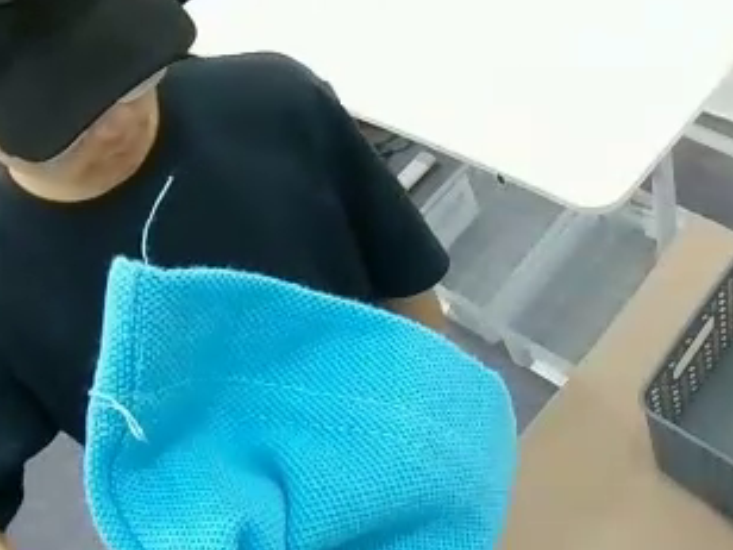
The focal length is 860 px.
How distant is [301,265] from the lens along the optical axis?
0.732 meters

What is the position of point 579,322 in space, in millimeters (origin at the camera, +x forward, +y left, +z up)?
(2050, -518, -107)

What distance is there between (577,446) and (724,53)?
0.693 m

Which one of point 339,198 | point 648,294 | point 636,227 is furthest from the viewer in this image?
point 636,227

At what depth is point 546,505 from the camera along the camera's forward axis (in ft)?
2.882

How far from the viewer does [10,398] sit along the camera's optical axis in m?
0.706

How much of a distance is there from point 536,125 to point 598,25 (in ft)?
0.845

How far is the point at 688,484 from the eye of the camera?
82.0 centimetres

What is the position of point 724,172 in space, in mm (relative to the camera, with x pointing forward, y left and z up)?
(2210, -978, 294)

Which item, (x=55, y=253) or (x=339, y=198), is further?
(x=339, y=198)

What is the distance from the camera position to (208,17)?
69.76 inches

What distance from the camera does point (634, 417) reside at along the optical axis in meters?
0.908

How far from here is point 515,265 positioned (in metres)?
2.187

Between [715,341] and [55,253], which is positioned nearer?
[55,253]

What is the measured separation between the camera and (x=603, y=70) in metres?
1.282

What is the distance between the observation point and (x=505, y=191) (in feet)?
7.764

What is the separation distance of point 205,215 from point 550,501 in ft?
1.560

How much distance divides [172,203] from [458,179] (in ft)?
5.524

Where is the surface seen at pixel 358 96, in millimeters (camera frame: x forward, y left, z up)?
(1426, 10, 300)

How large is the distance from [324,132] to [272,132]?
51mm

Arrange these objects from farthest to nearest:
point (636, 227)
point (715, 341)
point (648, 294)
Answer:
1. point (636, 227)
2. point (648, 294)
3. point (715, 341)

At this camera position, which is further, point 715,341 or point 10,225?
point 715,341

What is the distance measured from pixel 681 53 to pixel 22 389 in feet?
3.476
